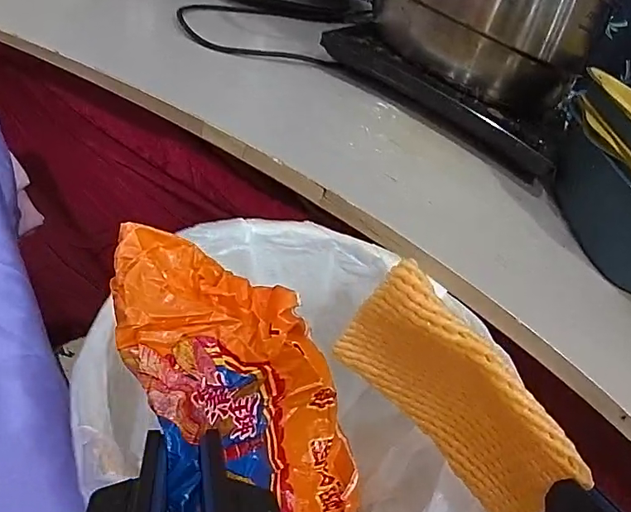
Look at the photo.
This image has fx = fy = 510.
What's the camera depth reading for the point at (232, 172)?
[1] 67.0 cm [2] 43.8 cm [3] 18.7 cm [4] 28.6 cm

[2] 43.8 cm

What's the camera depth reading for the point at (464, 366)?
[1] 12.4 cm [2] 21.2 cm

[2] 21.2 cm

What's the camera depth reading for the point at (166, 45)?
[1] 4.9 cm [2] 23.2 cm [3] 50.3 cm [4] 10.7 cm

[3] 50.3 cm

